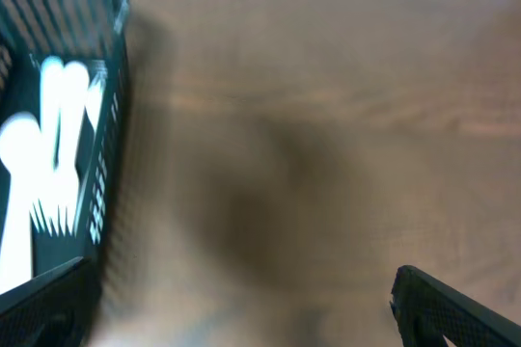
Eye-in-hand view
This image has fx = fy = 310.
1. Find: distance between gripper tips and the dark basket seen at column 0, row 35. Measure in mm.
313 mm
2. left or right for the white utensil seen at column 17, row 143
left
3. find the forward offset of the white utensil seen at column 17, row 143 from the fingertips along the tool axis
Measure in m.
0.179 m
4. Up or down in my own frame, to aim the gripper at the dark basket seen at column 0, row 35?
up
